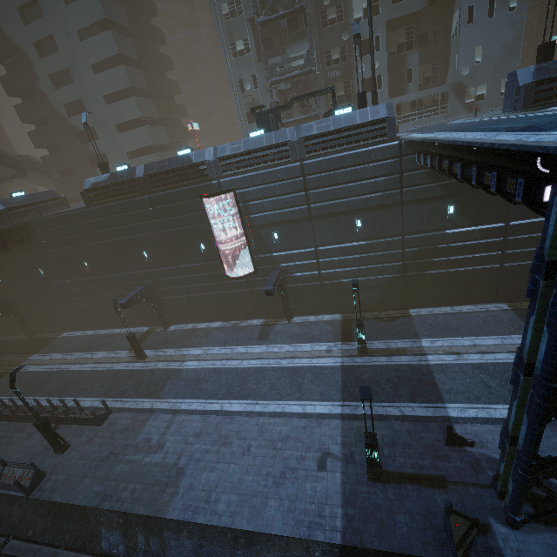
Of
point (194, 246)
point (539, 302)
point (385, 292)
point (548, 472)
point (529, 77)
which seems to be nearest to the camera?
point (539, 302)

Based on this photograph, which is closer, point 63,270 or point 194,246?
point 194,246

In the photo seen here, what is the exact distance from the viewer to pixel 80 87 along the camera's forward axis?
32.2 metres

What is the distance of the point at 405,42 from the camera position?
1034 inches

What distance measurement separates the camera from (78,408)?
18.5 m

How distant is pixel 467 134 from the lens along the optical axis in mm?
9609

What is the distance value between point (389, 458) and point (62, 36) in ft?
157

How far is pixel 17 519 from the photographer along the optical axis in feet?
46.2

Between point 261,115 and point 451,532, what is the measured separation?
2360 centimetres

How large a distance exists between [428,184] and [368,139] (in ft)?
15.2

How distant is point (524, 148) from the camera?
5.39 meters

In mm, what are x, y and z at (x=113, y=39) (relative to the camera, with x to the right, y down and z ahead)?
(-17386, -25185, 29359)

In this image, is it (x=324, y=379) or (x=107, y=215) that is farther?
(x=107, y=215)

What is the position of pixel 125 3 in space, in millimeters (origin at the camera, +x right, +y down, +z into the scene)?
(-18287, -32875, 33344)

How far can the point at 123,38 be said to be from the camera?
1208 inches

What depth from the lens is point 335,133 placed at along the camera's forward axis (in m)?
17.3

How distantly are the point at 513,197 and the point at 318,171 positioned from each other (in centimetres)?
1204

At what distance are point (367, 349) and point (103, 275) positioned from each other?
2410cm

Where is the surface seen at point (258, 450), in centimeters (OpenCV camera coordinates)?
(-101, 852, 1381)

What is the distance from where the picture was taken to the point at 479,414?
13086 millimetres

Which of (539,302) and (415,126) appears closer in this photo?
(539,302)

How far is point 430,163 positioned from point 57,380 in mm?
30539

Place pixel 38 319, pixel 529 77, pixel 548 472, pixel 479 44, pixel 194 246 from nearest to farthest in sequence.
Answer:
pixel 548 472, pixel 529 77, pixel 194 246, pixel 479 44, pixel 38 319
